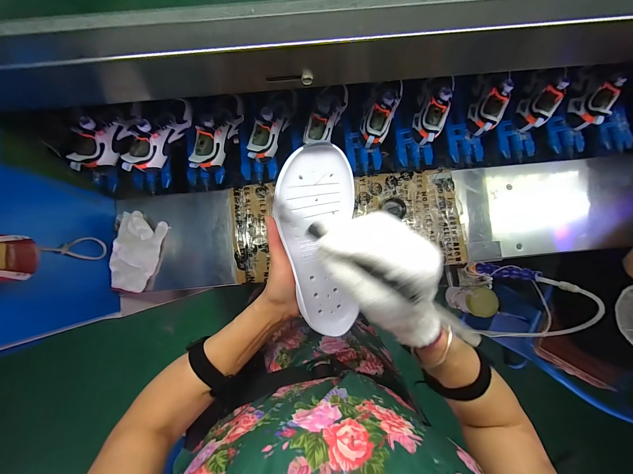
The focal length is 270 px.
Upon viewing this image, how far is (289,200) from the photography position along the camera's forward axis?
0.963 ft

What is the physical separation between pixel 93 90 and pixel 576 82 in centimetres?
119.5

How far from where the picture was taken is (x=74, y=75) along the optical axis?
20.77 inches

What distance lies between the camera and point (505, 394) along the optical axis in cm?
31.9

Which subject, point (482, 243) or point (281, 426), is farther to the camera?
point (482, 243)

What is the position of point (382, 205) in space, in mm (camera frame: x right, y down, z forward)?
(164, -78, 659)

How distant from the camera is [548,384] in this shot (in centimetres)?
120.4

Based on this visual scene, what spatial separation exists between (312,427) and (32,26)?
0.507m

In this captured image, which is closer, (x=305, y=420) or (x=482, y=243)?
(x=305, y=420)

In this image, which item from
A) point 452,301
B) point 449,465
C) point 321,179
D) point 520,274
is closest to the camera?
point 449,465

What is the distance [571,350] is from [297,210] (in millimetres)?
1172

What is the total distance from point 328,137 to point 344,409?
58.2cm

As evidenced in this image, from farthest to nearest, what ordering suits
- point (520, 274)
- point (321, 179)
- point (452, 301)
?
point (452, 301)
point (520, 274)
point (321, 179)

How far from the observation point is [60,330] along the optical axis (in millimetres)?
567

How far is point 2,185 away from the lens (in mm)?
447

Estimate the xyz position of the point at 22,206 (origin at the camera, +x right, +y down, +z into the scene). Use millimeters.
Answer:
(-536, -56, 485)

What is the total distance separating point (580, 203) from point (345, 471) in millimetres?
1446

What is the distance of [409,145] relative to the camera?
0.718m

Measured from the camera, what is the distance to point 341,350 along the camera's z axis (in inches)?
15.09

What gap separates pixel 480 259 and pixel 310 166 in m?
0.576

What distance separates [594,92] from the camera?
67.6 cm

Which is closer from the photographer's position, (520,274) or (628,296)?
(520,274)

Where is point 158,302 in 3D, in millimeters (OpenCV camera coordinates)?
(-466, 193, 784)
